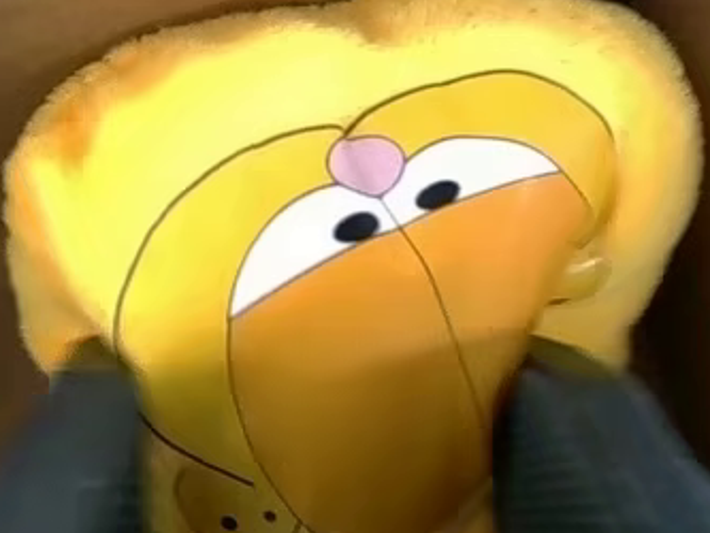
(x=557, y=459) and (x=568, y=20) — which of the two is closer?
(x=557, y=459)

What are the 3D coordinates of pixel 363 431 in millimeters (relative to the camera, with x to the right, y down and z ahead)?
(1, 18, 89)

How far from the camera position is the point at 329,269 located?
8.7 cm

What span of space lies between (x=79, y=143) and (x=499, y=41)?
0.159ft

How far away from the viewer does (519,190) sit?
0.093m

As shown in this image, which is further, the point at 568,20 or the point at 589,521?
the point at 568,20

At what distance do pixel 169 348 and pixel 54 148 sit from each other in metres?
0.027

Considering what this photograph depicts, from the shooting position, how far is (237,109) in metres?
0.090

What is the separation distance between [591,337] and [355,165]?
38 mm

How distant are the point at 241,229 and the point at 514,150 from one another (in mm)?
31

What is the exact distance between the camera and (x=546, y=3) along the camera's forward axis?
0.334 feet

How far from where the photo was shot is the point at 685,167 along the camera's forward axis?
106 mm

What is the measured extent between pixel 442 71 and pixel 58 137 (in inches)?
1.71

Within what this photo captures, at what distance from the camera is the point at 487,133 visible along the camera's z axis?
0.093 m

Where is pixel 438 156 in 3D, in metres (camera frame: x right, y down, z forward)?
(0.008, -0.012, 0.091)

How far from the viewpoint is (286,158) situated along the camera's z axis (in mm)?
89

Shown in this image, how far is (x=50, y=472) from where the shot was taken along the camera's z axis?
0.067 m

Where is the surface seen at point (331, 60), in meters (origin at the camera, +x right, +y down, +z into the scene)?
(-0.003, -0.023, 0.093)

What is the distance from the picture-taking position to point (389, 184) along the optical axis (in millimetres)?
89

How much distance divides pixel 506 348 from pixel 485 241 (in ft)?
0.038
